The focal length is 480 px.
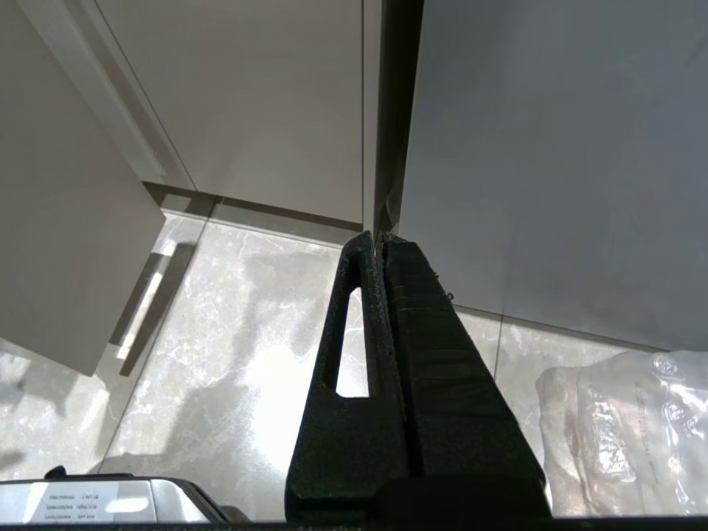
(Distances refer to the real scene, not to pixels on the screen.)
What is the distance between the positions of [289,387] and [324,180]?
36.4cm

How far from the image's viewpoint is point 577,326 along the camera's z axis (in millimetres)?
825

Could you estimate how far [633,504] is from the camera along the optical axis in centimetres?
74.0

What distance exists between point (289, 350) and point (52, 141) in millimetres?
495

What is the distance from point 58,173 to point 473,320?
2.362ft

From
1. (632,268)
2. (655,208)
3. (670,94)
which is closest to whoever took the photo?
(670,94)

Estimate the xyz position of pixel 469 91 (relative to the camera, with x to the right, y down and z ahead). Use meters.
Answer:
(0.104, -0.157, 0.434)

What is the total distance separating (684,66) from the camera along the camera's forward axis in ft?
1.175

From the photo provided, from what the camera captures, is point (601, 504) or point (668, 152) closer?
point (668, 152)

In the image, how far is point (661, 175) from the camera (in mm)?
460

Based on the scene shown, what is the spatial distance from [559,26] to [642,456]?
685mm

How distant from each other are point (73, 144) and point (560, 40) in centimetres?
55.8

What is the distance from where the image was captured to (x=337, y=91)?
1.942ft

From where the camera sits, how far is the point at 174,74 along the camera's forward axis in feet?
2.043

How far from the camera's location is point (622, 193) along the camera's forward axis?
1.633 feet

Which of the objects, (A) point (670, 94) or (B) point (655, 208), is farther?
(B) point (655, 208)

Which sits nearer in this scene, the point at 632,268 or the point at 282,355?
the point at 632,268

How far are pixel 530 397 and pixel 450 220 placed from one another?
43.5cm

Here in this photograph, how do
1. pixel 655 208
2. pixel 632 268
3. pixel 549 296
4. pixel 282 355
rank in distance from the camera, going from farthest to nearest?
pixel 282 355, pixel 549 296, pixel 632 268, pixel 655 208

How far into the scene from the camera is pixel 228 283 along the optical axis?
3.015 ft

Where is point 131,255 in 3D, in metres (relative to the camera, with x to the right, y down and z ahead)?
(-0.358, -0.016, 0.759)

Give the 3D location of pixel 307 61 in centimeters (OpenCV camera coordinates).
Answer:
(-5.4, -23.8, 55.6)

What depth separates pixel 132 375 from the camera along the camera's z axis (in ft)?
2.780
